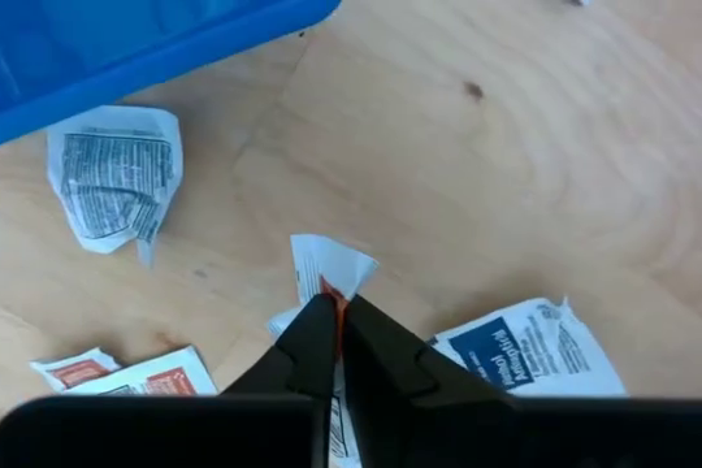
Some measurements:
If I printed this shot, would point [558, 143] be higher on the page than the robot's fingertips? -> yes
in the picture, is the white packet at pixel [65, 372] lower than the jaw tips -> yes
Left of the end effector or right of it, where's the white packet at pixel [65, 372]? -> left
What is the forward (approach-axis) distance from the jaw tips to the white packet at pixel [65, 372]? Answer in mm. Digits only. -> 36
